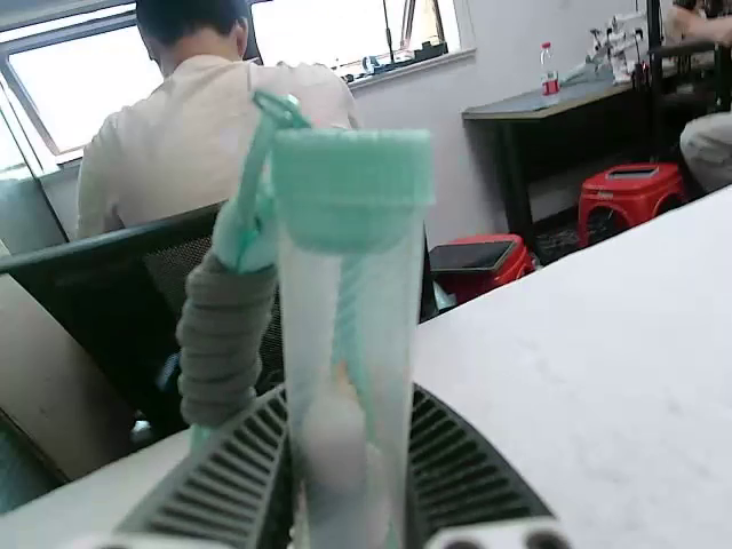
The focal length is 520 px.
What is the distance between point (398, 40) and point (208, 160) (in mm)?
1784

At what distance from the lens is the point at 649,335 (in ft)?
1.267

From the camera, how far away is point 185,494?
0.111 metres

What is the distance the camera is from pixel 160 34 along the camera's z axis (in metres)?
0.837

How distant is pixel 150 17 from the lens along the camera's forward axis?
32.81 inches

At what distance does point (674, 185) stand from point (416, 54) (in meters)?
1.186

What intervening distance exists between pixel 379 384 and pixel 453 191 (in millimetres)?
2420

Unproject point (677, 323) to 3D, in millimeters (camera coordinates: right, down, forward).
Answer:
(231, 33, 386)

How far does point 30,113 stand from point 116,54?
0.383 meters

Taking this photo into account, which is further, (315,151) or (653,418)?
(653,418)

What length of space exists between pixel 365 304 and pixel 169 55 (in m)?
0.885

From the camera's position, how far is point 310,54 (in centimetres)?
220.3

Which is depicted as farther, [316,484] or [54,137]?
[54,137]

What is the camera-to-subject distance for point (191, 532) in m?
0.104

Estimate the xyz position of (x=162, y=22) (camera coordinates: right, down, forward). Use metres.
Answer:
(-0.325, -0.410, 0.829)

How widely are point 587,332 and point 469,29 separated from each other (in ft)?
7.261

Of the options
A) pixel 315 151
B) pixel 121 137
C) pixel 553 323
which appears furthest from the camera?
pixel 121 137

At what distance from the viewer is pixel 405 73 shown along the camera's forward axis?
2.278 meters

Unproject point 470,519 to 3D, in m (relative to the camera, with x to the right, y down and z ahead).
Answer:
(0.022, 0.051, 0.111)

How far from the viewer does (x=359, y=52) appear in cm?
225.1

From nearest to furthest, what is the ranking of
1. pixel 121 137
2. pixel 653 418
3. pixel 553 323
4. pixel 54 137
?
pixel 653 418
pixel 553 323
pixel 121 137
pixel 54 137

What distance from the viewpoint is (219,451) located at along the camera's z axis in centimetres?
12.3
